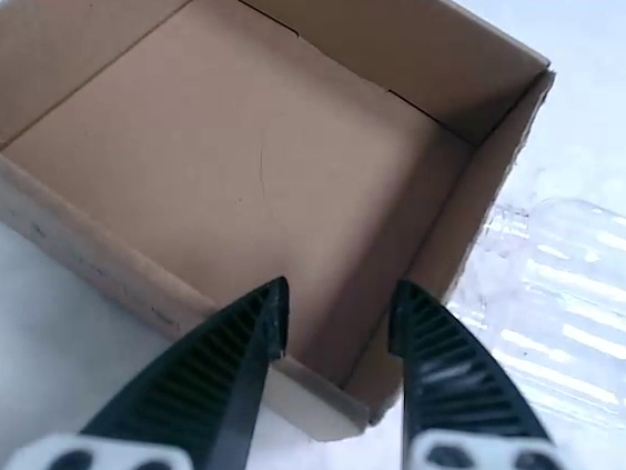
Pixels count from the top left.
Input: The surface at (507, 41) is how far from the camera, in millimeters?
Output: 195 mm.
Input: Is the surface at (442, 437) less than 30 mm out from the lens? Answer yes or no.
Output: No.
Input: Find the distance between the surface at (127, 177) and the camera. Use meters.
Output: 0.197 m.
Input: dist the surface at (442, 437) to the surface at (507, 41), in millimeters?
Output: 168 mm.
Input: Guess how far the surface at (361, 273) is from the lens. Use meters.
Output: 0.198 m.
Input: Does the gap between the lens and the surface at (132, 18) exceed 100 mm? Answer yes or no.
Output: Yes.
